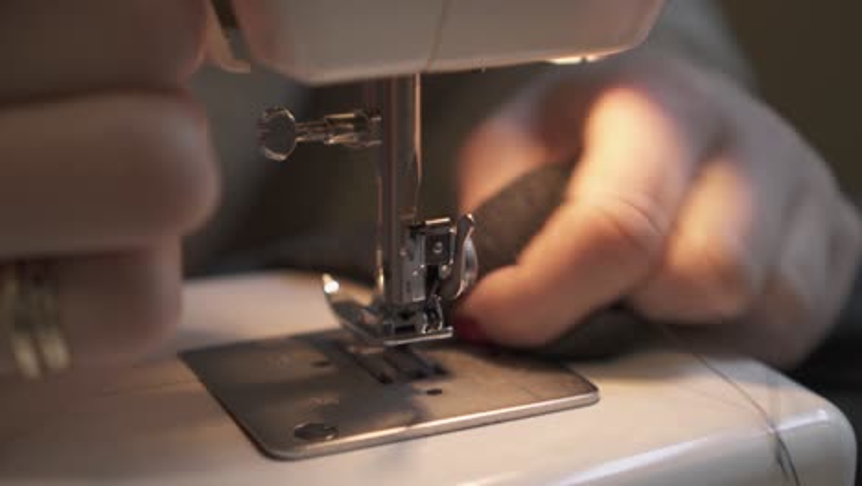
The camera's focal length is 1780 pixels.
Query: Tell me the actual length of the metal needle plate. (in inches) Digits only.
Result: 2.9
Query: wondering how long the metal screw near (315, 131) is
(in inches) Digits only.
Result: 0.9
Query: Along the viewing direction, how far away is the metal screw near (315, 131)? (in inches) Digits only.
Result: 12.8
